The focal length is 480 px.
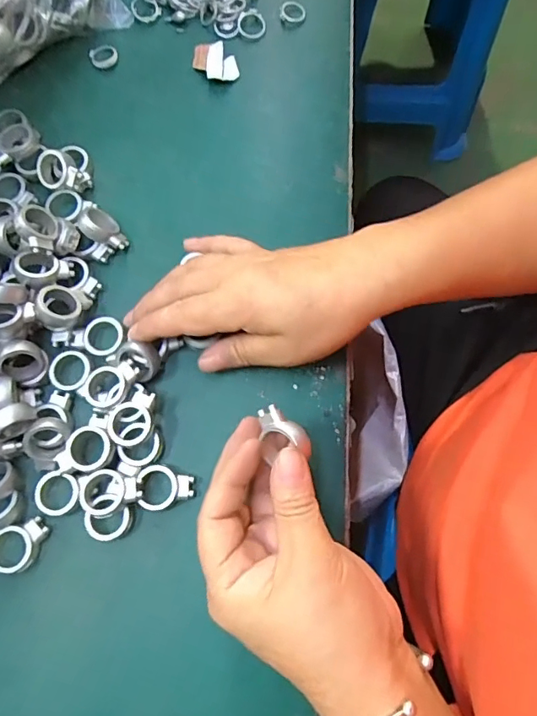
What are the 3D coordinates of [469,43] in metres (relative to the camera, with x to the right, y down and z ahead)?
(0.370, -0.578, 0.875)

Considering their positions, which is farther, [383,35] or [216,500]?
[383,35]

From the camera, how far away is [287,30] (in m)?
0.378

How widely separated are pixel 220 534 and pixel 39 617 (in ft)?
0.456

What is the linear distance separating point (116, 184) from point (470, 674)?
1.177 feet

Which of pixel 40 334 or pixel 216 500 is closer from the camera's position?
pixel 216 500

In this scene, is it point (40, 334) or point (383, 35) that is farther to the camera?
point (383, 35)

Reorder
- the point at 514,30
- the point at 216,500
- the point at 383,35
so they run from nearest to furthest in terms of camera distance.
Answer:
the point at 216,500
the point at 383,35
the point at 514,30

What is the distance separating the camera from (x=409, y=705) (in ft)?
0.628

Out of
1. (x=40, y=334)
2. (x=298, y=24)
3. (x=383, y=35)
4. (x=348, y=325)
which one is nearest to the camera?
(x=348, y=325)

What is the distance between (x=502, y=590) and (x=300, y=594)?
87mm

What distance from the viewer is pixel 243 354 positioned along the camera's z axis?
0.913 ft

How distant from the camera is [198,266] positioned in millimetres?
285

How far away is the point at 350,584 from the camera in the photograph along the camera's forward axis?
20.1cm

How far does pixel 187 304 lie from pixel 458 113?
983mm

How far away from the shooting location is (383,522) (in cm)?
53.6

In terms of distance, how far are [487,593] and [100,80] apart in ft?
1.387

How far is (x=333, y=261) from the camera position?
25.8cm

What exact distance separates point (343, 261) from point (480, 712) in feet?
0.701

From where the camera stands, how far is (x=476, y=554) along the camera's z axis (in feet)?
0.754

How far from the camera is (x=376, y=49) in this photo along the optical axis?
1193 millimetres

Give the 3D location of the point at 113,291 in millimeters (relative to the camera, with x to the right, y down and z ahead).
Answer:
(-105, -45, 321)

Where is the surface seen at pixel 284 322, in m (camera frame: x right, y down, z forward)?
(0.008, -0.019, 0.254)
